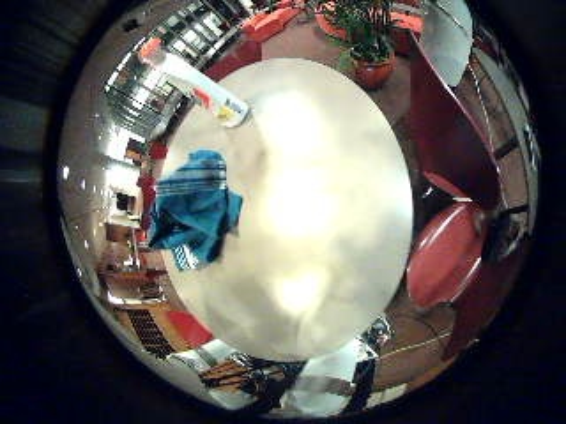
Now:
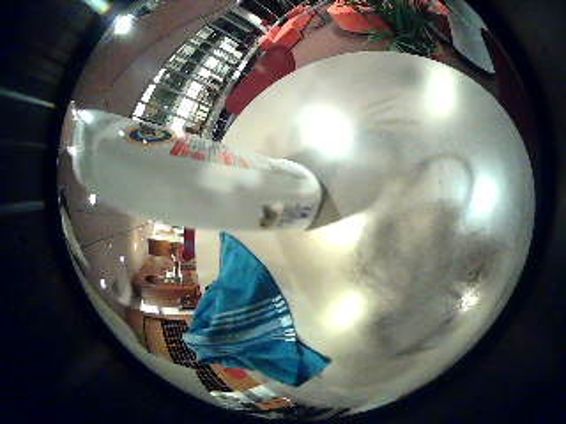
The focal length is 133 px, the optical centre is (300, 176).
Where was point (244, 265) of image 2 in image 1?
[203, 160]
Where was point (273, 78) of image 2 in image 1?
[242, 64]
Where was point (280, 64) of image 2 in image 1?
[251, 53]
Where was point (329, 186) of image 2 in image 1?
[250, 110]
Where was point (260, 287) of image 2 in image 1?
[211, 159]
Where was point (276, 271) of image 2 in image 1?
[221, 153]
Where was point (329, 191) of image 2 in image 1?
[249, 112]
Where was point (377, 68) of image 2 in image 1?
[284, 67]
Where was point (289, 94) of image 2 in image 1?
[245, 76]
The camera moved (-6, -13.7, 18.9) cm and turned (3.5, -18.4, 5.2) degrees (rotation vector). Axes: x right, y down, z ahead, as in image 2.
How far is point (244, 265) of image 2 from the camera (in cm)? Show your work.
Match in image 1: (203, 160)
Lens distortion: too large to triangulate
Depth: about 16.8 cm
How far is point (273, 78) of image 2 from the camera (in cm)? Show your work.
Match in image 1: (242, 64)
Lens distortion: too large to triangulate
Depth: about 51.2 cm
